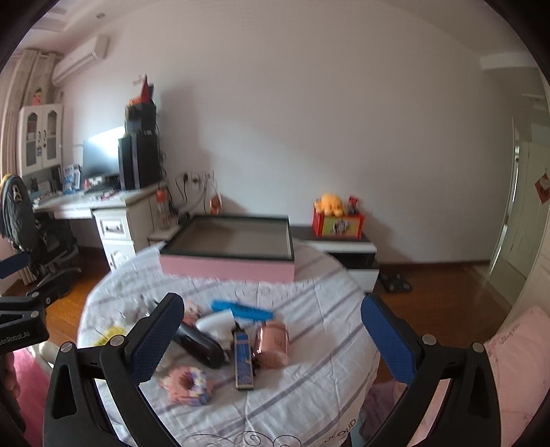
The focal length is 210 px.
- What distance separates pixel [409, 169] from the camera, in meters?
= 1.38
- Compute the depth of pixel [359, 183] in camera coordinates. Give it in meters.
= 1.45
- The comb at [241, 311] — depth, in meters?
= 0.32
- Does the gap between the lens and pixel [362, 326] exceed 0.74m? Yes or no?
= No.
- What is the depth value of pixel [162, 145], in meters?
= 1.34
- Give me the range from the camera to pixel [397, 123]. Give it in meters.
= 1.25
